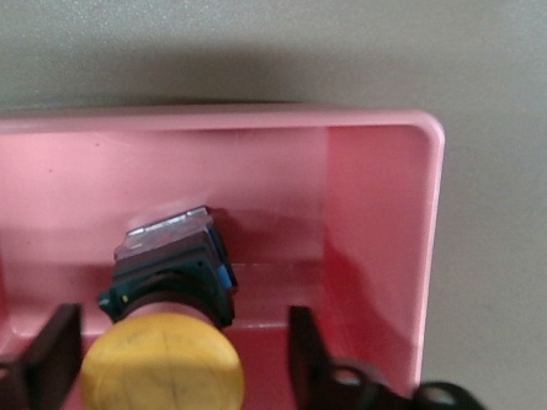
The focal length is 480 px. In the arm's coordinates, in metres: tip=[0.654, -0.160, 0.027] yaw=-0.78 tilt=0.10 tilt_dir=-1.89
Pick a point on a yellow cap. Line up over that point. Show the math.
Yellow cap: pixel (160, 377)
Going straight down, the gripper lands at: (189, 290)
Offset right in the picture ≈ -0.005 m
Offset up in the picture ≈ 0.021 m, after correcting for the viewing angle (in raw pixels, the point is below the landing spot)
Picture right, in the arm's axes = (cos(yaw), sin(yaw)) = (cos(-0.78), sin(-0.78)) = (0.711, -0.703)
Picture up, in the arm's axes = (-sin(yaw), cos(yaw)) = (0.703, 0.711)
Move = offset right · picture right + offset up · picture up = -0.005 · (0.711, -0.703) + 0.021 · (0.703, 0.711) = (0.011, 0.018) m
New position = tip + move = (0.654, -0.160) + (0.011, 0.018) = (0.665, -0.142) m
Length of the move = √(0.011² + 0.018²) = 0.021 m
Lined up already (within 0.02 m)? 0.021 ≥ 0.02, so no
